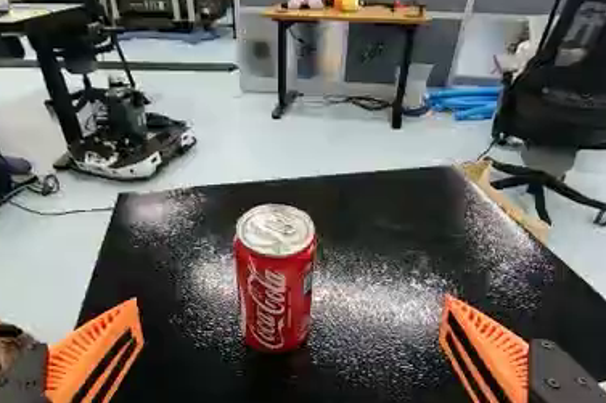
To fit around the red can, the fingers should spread 5 cm.
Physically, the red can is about 12 cm in length.
